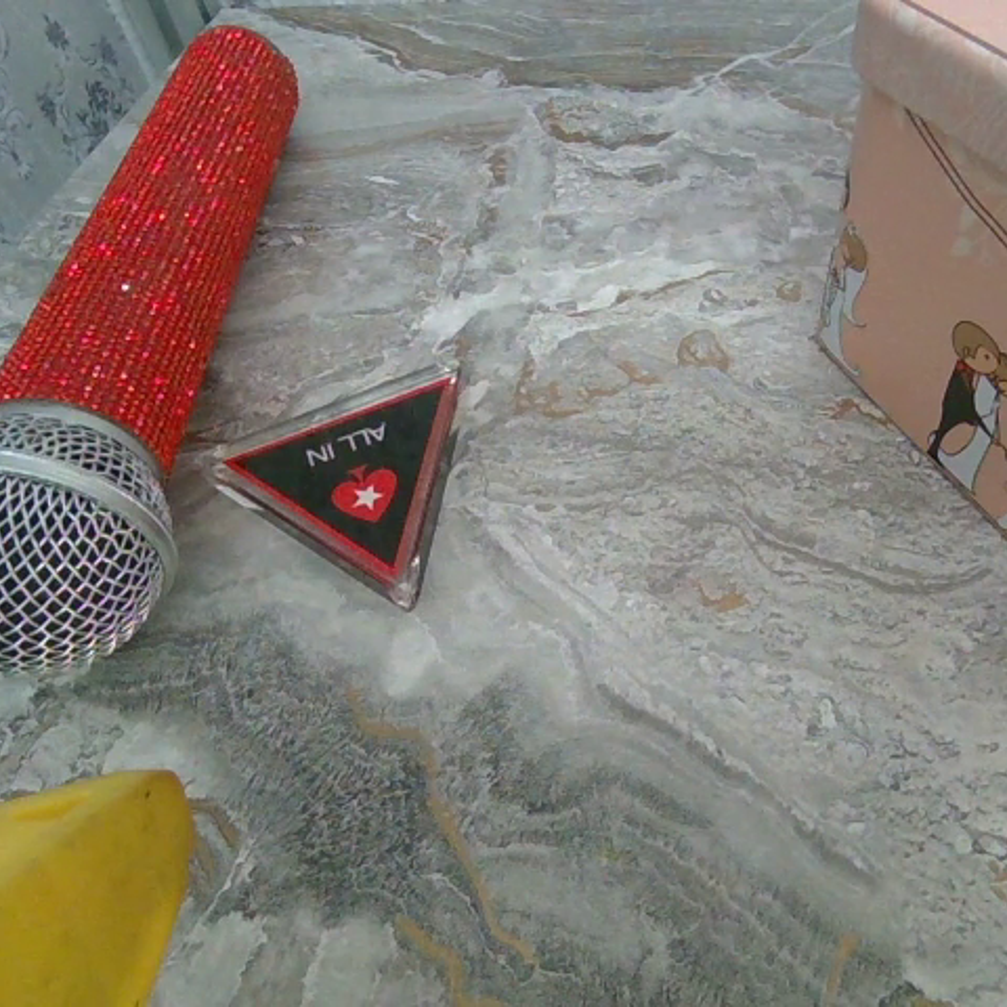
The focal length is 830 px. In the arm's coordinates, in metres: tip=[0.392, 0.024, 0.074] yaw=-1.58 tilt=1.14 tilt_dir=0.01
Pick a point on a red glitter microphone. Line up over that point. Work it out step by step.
Red glitter microphone: at (135, 273)
Going straight down, the gripper lands at: (616, 930)
Offset right in the picture ≈ -0.112 m
Offset up in the picture ≈ 0.137 m
Picture right, in the arm's axes = (cos(yaw), sin(yaw)) = (cos(-1.58), sin(-1.58)) = (-0.009, -1.000)
Picture up, in the arm's axes = (-sin(yaw), cos(yaw)) = (1.000, -0.009)
Move = offset right · picture right + offset up · picture up = -0.112 · (-0.009, -1.000) + 0.137 · (1.000, -0.009) = (0.138, 0.111) m
Goal = tip + move = (0.392, 0.024) + (0.138, 0.111) = (0.530, 0.135) m
Length of the move = √(0.138² + 0.111²) = 0.177 m
Already lined up (within 0.02 m)? 0.177 ≥ 0.02, so no
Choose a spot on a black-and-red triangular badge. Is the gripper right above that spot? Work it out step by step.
Black-and-red triangular badge: at (355, 479)
Going straight down, the gripper lands at: (616, 930)
Offset right in the picture ≈ -0.059 m
Offset up in the picture ≈ 0.093 m
Picture right, in the arm's axes = (cos(yaw), sin(yaw)) = (cos(-1.58), sin(-1.58)) = (-0.009, -1.000)
Picture up, in the arm's axes = (-sin(yaw), cos(yaw)) = (1.000, -0.009)
Move = offset right · picture right + offset up · picture up = -0.059 · (-0.009, -1.000) + 0.093 · (1.000, -0.009) = (0.094, 0.058) m
Goal = tip + move = (0.392, 0.024) + (0.094, 0.058) = (0.486, 0.082) m
Length of the move = √(0.094² + 0.058²) = 0.110 m
Lined up (within 0.02 m)? 0.110 ≥ 0.02, so no
